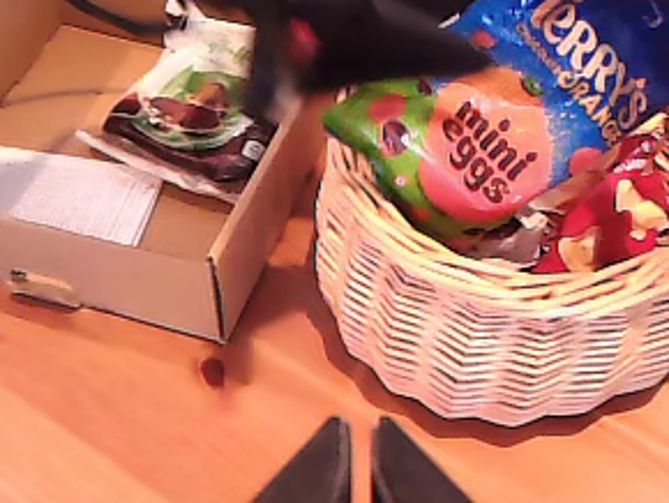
dist the spot at pixel (254, 134) to the spot at pixel (188, 308) (millimetres)? A rough figure will do. Tell me briefly.
=> About 119 mm apart.
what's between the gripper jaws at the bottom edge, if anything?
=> nothing, they're empty
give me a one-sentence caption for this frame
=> A wicker basket of sweet packets sits beside an open cardboard box on a wooden surface.
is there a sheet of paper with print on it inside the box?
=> yes, a white one
